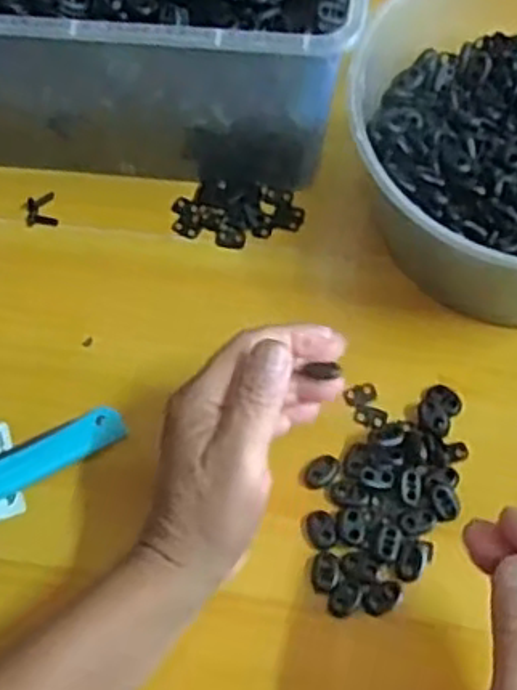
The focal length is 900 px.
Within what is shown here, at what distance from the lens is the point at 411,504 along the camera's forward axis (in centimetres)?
48.7

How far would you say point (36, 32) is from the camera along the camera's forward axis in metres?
0.486

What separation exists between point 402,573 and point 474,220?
0.194 m

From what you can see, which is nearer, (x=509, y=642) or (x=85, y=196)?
(x=509, y=642)

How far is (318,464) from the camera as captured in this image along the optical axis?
50.6cm

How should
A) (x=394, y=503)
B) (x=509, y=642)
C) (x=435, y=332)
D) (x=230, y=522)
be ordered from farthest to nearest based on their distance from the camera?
(x=435, y=332)
(x=394, y=503)
(x=230, y=522)
(x=509, y=642)

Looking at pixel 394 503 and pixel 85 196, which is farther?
pixel 85 196

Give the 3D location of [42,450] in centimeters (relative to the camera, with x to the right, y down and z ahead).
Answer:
(-12.4, 6.1, 51.4)

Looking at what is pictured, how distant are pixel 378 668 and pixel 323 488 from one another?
100 millimetres

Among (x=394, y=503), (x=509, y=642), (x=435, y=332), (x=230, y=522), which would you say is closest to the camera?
(x=509, y=642)

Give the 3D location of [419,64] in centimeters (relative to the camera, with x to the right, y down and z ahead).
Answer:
(10.1, -17.3, 57.9)

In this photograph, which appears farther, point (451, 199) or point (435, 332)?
point (435, 332)

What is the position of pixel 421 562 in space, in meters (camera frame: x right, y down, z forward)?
(0.087, 0.117, 0.475)

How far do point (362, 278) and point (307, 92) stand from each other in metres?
0.120

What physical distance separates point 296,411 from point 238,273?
0.122 m

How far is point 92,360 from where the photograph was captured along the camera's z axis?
0.554 meters

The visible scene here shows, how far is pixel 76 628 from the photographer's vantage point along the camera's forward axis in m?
0.392

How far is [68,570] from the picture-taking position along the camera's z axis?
0.486 metres

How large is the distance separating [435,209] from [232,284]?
142 mm

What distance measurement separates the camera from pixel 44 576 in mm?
485

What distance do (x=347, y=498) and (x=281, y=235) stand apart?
188 millimetres

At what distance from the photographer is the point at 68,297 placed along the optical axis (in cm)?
57.2

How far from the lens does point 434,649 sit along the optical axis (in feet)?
1.511
